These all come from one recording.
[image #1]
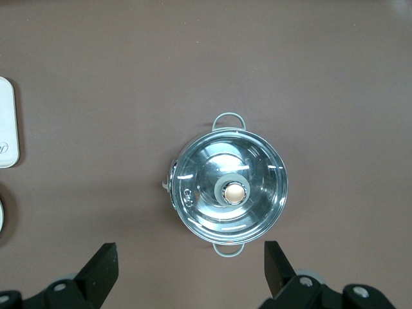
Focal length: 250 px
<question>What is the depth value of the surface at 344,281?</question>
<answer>The surface at 344,281 sits 68.0cm from the camera.</answer>
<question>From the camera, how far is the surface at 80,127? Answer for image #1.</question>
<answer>The image puts the surface at 80,127 at a depth of 61.6cm.</answer>
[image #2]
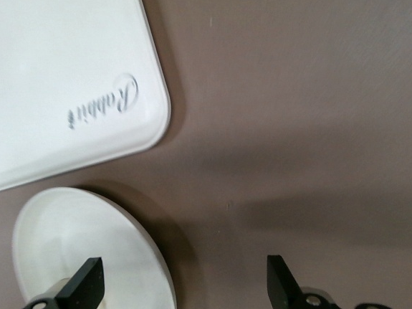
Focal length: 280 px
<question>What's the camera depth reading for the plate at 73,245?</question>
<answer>In this image, the depth of the plate at 73,245 is roughly 29.2cm.</answer>
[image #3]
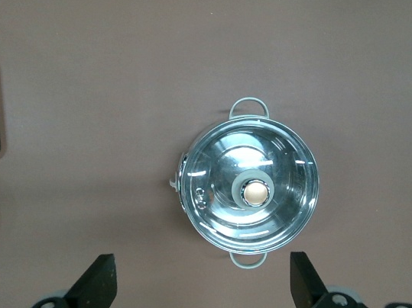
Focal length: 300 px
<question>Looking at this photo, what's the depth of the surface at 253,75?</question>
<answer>Relative to the camera, the surface at 253,75 sits at a depth of 62.6cm.</answer>
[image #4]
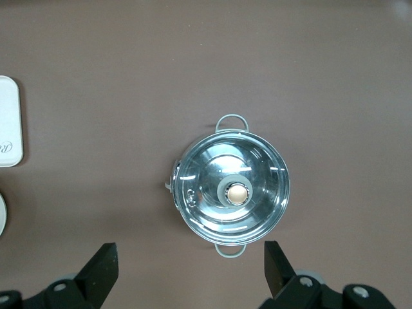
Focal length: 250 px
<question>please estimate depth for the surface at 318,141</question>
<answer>The range from the camera to the surface at 318,141 is 66.0cm.</answer>
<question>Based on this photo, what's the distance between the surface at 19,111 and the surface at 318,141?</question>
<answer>The surface at 19,111 and the surface at 318,141 are 76.2cm apart.</answer>
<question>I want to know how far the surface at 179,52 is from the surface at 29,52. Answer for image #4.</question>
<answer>The surface at 179,52 and the surface at 29,52 are 36.6cm apart.</answer>
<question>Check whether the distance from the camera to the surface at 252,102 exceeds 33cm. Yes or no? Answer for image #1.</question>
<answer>yes</answer>
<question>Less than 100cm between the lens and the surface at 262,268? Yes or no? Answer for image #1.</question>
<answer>yes</answer>
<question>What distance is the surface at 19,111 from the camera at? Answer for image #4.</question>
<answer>The image puts the surface at 19,111 at a depth of 60.7cm.</answer>
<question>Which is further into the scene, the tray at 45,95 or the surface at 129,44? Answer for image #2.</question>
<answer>Depth comparison of the tray at 45,95 and the surface at 129,44: the farther is the tray at 45,95.</answer>
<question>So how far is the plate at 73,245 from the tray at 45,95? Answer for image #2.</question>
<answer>distance from the plate at 73,245 to the tray at 45,95 is roughly 15.7cm</answer>
